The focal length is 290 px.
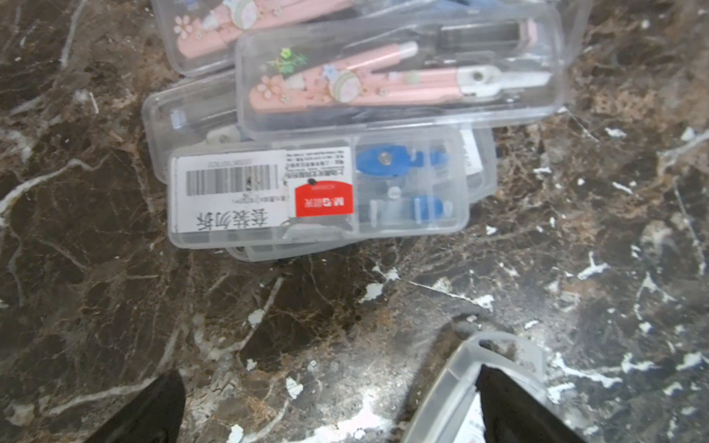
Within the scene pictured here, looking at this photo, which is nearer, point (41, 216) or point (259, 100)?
point (259, 100)

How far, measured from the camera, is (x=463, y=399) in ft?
0.45

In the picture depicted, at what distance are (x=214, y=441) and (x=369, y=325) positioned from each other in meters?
0.10

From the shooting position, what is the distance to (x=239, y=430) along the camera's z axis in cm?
15.0

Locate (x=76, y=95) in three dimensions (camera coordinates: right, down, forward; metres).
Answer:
(-0.157, -0.067, 0.153)

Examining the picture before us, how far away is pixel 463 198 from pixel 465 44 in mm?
63

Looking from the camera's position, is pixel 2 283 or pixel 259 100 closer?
pixel 259 100

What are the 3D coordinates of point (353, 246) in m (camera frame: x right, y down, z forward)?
(-0.001, 0.012, 0.156)

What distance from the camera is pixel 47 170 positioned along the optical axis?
5.93 inches

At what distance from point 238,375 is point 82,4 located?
0.707 ft

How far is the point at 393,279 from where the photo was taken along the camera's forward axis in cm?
15.6

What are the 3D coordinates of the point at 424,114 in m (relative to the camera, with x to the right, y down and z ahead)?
(0.029, -0.043, 0.130)

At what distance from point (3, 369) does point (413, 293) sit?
8.89 inches

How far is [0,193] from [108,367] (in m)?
0.11

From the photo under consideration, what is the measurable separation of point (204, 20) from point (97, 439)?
15.7 cm

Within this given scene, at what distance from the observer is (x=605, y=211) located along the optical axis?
162 millimetres

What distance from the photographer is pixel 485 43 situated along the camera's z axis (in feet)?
0.42

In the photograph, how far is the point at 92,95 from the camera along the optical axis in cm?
15.3

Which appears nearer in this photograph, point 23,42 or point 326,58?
point 326,58

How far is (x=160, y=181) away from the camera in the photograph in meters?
0.15

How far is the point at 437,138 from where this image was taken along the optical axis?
0.13 m
